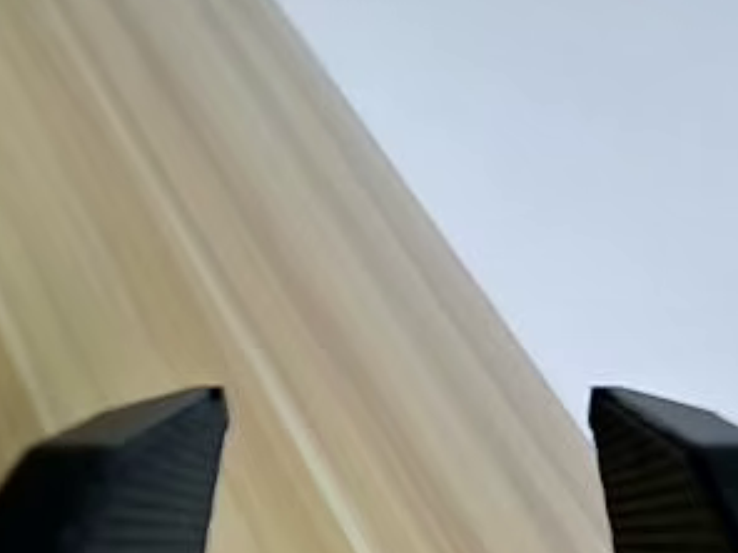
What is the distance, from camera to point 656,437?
0.077 m

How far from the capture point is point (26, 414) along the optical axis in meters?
0.246

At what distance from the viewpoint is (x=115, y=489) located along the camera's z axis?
6.6cm

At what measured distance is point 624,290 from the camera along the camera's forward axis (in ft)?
1.839

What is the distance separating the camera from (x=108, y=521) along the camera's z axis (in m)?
0.065

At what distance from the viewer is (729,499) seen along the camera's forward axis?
65mm

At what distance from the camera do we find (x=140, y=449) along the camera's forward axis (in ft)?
0.236
